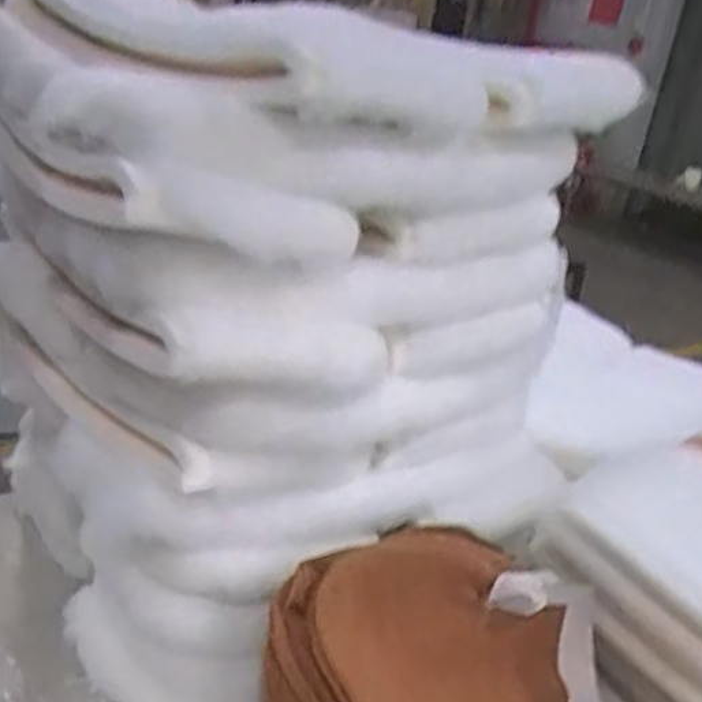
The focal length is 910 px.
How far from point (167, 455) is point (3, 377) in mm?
325

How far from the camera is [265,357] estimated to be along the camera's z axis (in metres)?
0.657

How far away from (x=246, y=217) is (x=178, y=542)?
28.4cm

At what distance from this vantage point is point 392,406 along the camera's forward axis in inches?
31.59

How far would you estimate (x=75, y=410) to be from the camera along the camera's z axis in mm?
834

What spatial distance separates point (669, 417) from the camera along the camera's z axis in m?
1.267

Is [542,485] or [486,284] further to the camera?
[542,485]

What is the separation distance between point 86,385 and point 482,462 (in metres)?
0.388

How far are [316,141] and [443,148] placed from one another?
0.131m

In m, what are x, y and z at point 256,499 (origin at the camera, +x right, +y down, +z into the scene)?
(-0.079, 0.123, 0.752)

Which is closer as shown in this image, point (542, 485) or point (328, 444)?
point (328, 444)

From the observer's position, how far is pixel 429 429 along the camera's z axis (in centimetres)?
85.4

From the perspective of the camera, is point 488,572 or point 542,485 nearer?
point 488,572

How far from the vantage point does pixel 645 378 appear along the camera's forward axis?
1313 mm

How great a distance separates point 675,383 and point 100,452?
2.842ft

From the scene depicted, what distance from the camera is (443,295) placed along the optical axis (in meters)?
0.799

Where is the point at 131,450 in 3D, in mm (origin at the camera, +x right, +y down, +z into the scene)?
(-183, 82, 753)

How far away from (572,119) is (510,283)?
153mm

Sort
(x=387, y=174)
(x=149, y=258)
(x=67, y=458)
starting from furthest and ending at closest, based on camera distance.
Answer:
1. (x=67, y=458)
2. (x=387, y=174)
3. (x=149, y=258)

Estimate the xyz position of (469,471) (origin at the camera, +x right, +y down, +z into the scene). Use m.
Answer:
(0.116, 0.119, 0.900)

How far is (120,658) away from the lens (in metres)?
0.829

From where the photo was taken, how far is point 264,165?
0.635m

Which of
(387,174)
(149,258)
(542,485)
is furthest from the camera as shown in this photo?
(542,485)
